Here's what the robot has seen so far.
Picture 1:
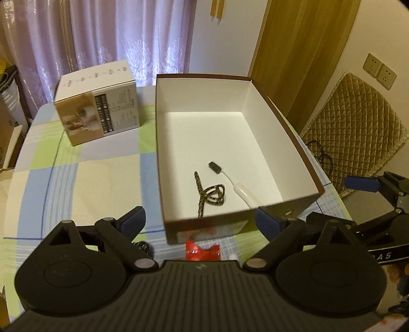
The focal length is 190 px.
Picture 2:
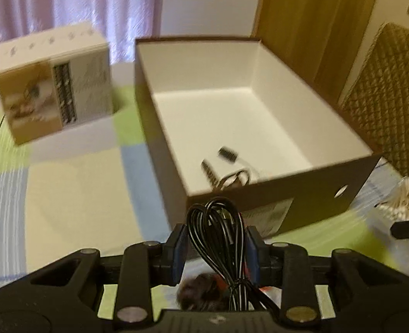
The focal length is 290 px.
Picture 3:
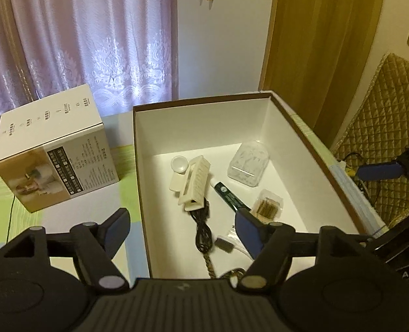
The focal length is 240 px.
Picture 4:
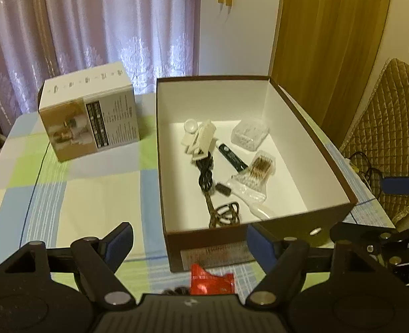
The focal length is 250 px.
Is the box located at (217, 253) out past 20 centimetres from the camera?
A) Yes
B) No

A) Yes

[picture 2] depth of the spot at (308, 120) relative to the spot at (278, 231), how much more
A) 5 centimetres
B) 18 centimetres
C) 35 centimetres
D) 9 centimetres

D) 9 centimetres

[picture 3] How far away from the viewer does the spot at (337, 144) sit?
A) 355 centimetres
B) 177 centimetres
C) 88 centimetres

C) 88 centimetres

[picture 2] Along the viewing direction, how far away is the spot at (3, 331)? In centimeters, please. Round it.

5 centimetres

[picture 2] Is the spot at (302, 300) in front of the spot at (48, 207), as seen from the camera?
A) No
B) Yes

B) Yes

